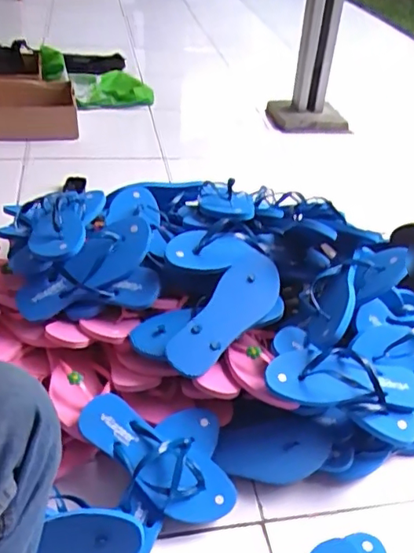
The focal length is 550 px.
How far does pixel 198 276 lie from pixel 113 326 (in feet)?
0.52

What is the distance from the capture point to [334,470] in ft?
2.62

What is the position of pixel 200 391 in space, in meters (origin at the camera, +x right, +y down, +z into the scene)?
(-0.009, 0.166, 0.783)

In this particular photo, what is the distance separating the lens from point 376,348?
34.56 inches

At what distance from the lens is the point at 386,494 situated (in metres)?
0.83

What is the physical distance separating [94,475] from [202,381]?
0.22m

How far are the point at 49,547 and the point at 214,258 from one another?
47.3 cm

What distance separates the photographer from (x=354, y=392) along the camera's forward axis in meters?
0.75

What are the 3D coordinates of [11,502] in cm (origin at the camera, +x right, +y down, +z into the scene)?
(-15.2, 17.5, 41.7)

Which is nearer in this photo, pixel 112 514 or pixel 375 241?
pixel 112 514

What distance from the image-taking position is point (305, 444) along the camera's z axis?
79.3 centimetres

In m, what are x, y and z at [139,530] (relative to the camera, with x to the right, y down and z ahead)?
(-0.080, 0.301, 0.631)

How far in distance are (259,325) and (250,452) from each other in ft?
0.64

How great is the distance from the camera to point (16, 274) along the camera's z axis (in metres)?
0.89

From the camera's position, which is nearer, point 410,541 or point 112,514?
point 112,514

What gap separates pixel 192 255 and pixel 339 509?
447 millimetres

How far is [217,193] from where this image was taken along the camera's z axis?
1.05m

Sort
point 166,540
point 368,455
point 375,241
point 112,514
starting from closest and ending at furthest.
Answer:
1. point 112,514
2. point 166,540
3. point 368,455
4. point 375,241

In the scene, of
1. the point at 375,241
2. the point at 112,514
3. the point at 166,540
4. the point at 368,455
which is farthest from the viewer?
the point at 375,241

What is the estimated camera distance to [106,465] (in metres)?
0.81

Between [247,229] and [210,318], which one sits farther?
[247,229]

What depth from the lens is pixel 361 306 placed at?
2.877 ft

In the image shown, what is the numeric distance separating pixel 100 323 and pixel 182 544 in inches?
14.07
